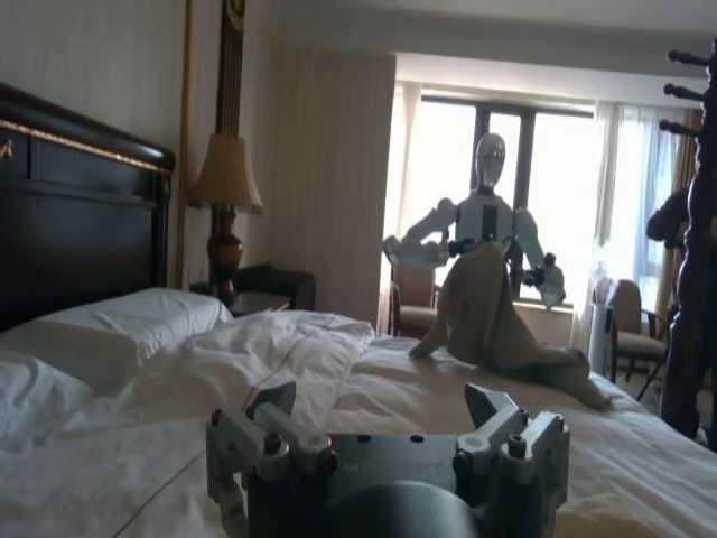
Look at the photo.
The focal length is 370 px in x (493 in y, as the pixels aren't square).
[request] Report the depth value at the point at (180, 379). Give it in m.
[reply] The estimated depth of the point at (180, 379) from the camera is 0.870 m.
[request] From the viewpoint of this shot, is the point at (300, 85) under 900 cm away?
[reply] Yes
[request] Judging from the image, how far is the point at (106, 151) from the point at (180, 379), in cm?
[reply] Measured in 3D, the distance from the point at (106, 151) to the point at (180, 379) is 101.6 cm.
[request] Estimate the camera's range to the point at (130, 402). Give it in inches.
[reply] The point at (130, 402) sits 31.4 in from the camera.
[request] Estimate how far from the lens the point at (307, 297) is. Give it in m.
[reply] Measured from the camera, the point at (307, 297) is 3.272 m away.
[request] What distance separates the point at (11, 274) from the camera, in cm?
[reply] Looking through the camera, the point at (11, 274) is about 113.3 cm away.
